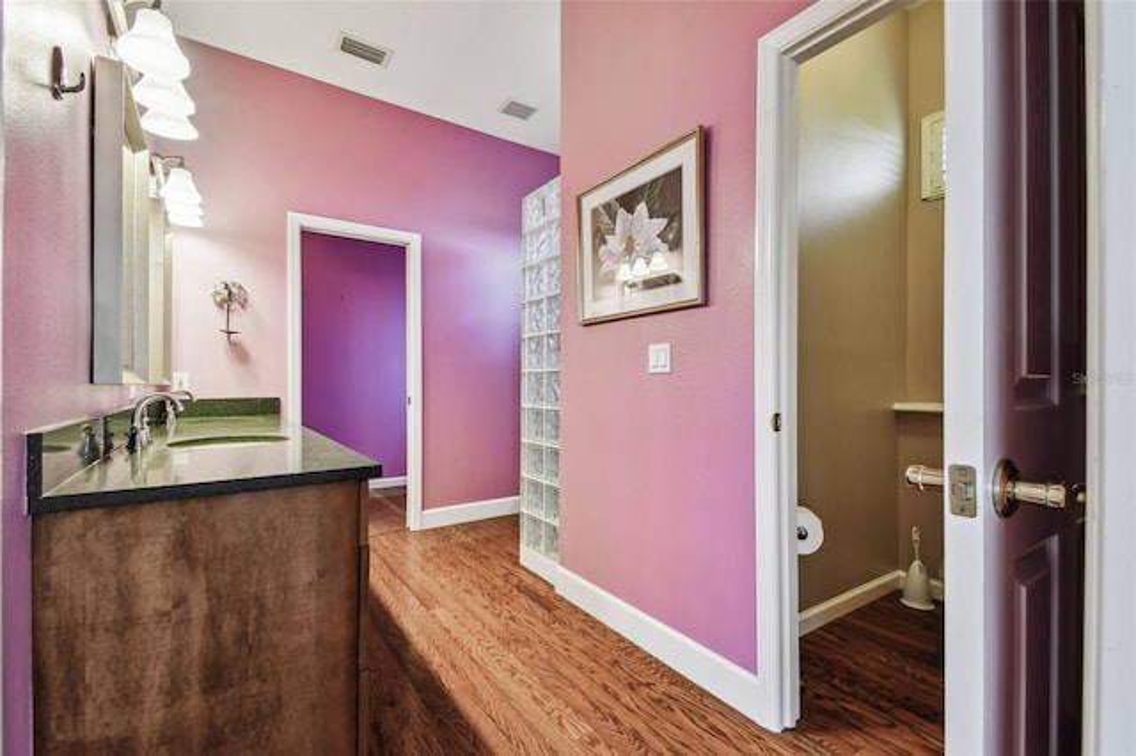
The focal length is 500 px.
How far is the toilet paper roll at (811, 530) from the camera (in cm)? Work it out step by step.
Edges: (805, 507), (806, 556)
True span ≈ 17.9 cm
Span in pixels = √((806 − 805)² + (556 − 507)²) = 49 px
Distance = focal length × true span / span in pixels = 500 × 17.9 / 49 = 182.7 cm
